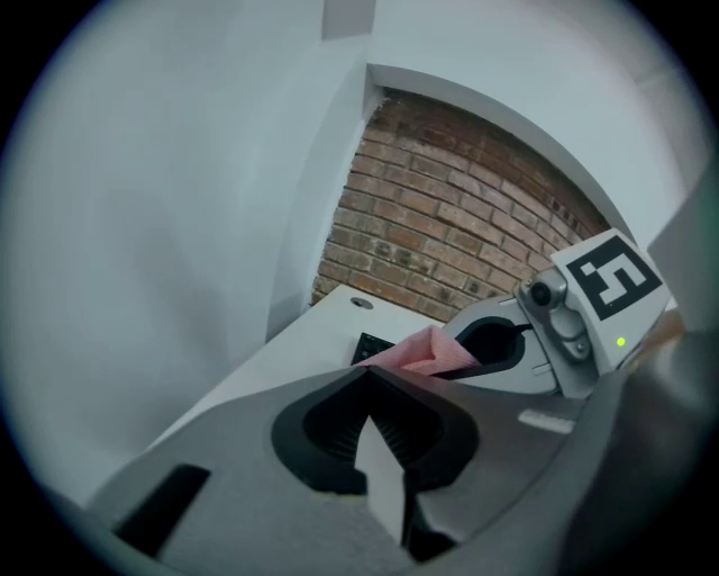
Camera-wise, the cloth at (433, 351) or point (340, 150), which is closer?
The cloth at (433, 351)
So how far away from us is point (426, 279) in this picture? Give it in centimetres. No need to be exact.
52 cm
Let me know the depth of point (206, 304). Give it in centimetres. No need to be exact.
28 cm
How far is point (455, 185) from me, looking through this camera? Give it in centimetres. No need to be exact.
44 cm
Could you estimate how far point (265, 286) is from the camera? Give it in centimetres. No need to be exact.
37 cm
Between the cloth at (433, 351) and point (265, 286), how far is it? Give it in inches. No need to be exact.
16 in
